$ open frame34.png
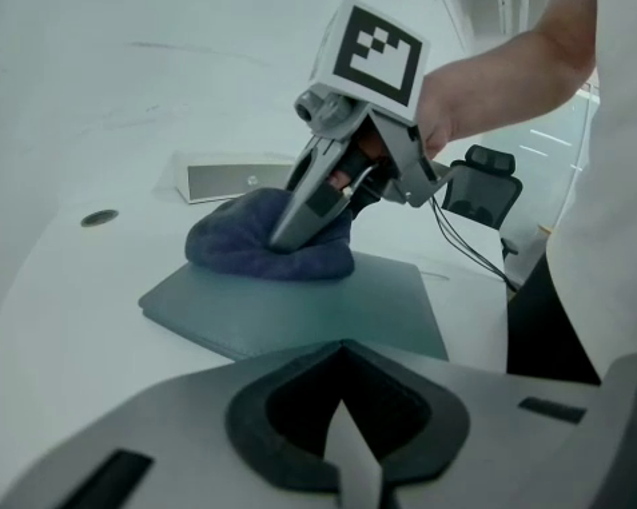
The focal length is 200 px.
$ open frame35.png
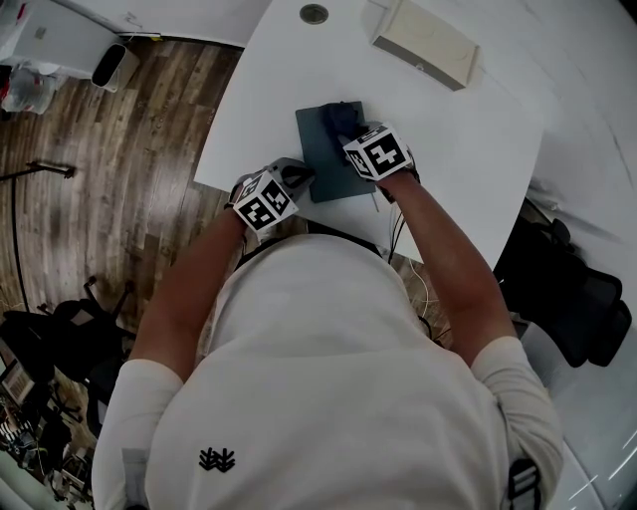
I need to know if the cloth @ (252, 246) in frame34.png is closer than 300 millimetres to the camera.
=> yes
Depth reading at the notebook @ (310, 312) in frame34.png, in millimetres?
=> approx. 145 millimetres
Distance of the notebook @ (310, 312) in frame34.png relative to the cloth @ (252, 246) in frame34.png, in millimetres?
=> approx. 70 millimetres
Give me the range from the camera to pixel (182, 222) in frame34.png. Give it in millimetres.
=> approx. 263 millimetres
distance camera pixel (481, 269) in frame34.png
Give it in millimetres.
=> approx. 243 millimetres
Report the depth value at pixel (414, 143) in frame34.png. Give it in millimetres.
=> approx. 113 millimetres
